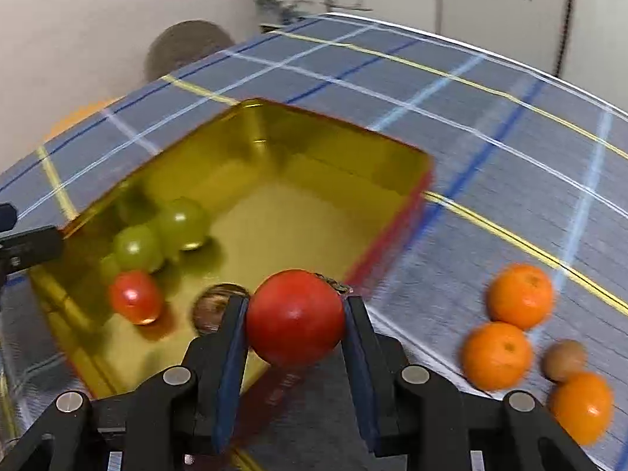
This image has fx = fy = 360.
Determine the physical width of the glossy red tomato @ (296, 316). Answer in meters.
0.029 m
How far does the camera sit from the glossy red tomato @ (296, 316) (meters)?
0.100 m
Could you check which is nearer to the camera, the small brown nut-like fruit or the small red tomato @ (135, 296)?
the small brown nut-like fruit
